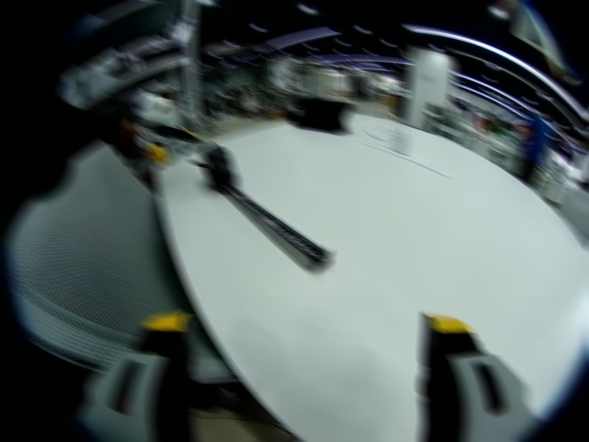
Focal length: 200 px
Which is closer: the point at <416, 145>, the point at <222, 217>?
point at <222, 217>
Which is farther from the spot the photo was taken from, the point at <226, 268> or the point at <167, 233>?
point at <167, 233>
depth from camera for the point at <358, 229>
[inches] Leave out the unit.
10.6
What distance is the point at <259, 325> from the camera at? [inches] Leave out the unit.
6.8
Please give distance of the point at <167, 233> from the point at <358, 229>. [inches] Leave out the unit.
13.9
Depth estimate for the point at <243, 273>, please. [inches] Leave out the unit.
8.6
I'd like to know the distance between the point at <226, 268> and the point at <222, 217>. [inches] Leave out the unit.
4.2
